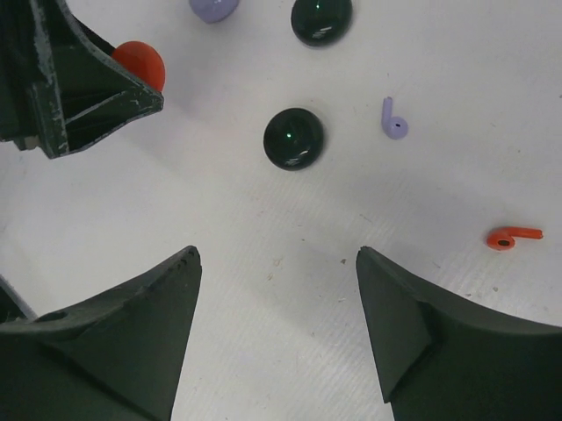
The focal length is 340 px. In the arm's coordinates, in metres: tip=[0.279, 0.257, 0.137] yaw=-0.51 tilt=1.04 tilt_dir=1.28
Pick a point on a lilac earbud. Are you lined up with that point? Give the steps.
Lilac earbud: pixel (395, 126)
Spot straight below the gripper: (334, 253)
Offset right in the image ≈ 0.048 m
Offset up in the image ≈ 0.090 m
Image right, in the arm's axes = (cos(yaw), sin(yaw)) = (cos(-0.51), sin(-0.51)) = (0.873, -0.488)
Image up, in the arm's axes = (-sin(yaw), cos(yaw)) = (0.488, 0.873)
Move = offset right × image right + offset up × image up = 0.048 × (0.873, -0.488) + 0.090 × (0.488, 0.873) = (0.086, 0.055) m
Target = tip + move = (0.279, 0.257) + (0.086, 0.055) = (0.365, 0.312) m
Distance to move = √(0.086² + 0.055²) = 0.102 m
Lined up (within 0.02 m)? 0.102 ≥ 0.02, so no
